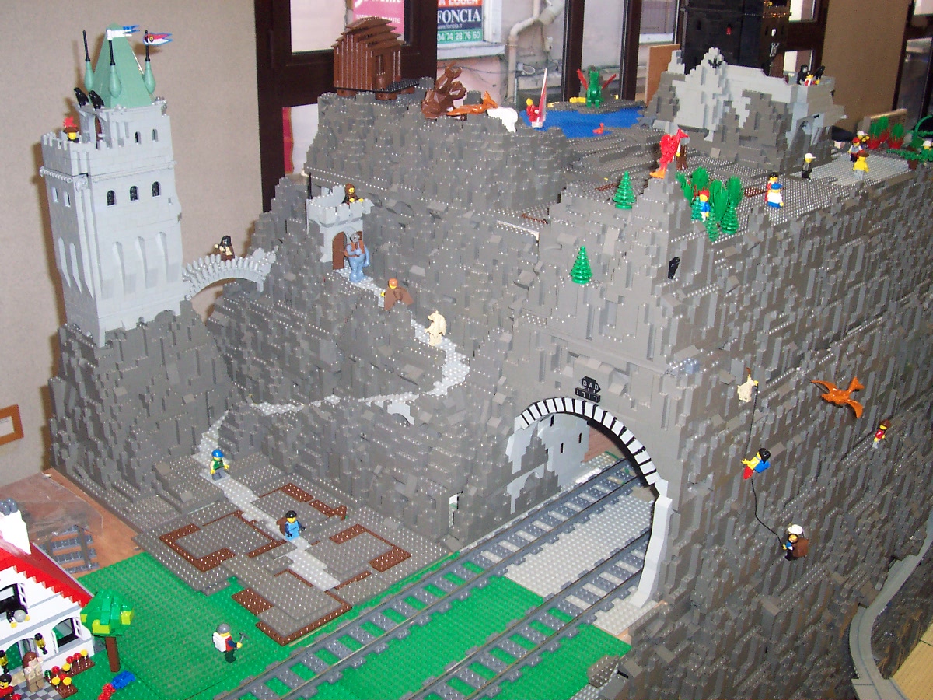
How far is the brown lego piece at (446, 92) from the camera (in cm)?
138.5
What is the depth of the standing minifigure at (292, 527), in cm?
120.1
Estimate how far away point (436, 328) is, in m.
1.25
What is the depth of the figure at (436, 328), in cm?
126.3
